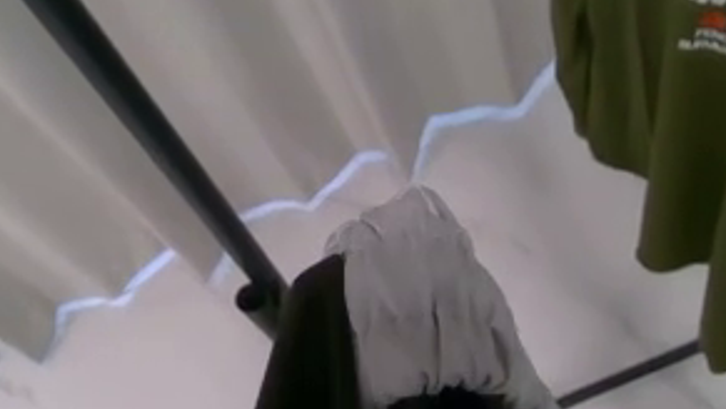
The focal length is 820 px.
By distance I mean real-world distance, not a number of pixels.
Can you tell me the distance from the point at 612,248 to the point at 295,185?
1.864 feet

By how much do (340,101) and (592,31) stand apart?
0.78 metres

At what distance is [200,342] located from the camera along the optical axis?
4.823 ft

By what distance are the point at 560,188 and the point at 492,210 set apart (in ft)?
0.39

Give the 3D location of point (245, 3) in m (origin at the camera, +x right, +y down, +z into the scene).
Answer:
(-0.172, -0.286, 1.193)

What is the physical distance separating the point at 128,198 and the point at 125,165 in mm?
65

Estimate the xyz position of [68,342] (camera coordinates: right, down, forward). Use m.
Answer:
(-0.591, 0.277, 1.555)

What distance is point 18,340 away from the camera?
148.7 centimetres

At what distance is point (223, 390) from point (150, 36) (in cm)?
61.9

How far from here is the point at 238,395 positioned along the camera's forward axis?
137.8cm

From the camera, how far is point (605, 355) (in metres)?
1.26

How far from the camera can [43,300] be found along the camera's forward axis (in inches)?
60.39

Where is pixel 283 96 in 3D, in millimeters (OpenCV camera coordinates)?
(-134, -175, 1355)

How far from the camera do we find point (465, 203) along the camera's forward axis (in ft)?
4.83

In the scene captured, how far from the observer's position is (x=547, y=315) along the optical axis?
1.32 metres

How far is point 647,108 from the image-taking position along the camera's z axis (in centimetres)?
65.3

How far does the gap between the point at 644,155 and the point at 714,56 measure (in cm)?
14.5

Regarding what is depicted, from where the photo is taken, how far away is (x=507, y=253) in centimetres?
139.9
